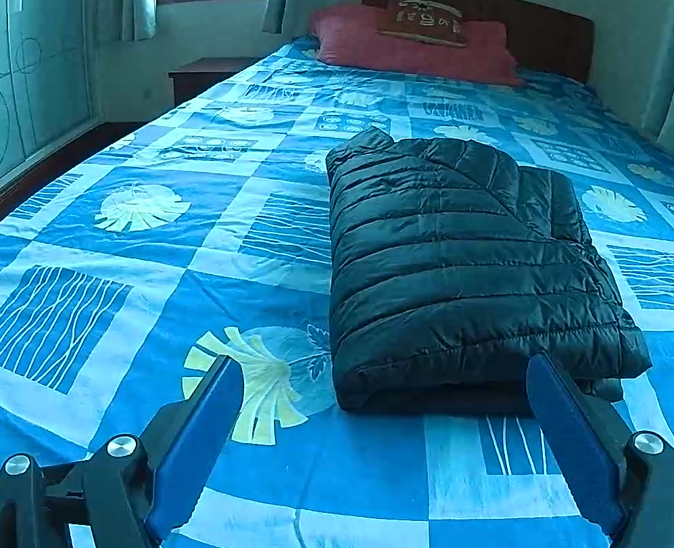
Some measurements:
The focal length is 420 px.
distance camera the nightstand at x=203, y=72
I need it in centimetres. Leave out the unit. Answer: 161.4
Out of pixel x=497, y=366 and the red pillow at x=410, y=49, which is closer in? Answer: pixel x=497, y=366
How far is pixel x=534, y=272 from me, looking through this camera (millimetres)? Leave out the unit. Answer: 294
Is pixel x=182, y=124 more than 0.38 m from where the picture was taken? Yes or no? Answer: Yes.
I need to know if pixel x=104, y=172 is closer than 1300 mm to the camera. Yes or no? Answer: Yes.
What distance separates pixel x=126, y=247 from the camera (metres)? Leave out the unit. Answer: 0.430
